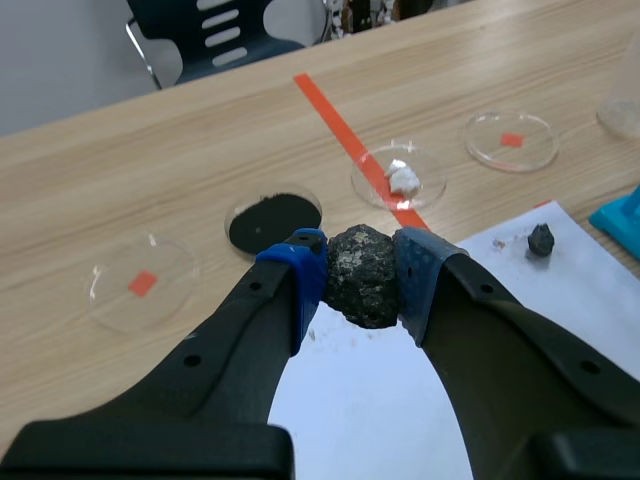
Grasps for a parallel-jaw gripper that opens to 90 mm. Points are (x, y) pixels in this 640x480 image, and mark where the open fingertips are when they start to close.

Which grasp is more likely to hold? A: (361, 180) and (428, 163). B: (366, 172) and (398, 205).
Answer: A

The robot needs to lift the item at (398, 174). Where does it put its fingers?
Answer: [[388, 158], [413, 204]]

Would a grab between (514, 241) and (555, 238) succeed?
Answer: Yes

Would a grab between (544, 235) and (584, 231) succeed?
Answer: No

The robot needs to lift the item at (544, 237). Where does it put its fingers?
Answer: [[513, 247], [560, 243]]

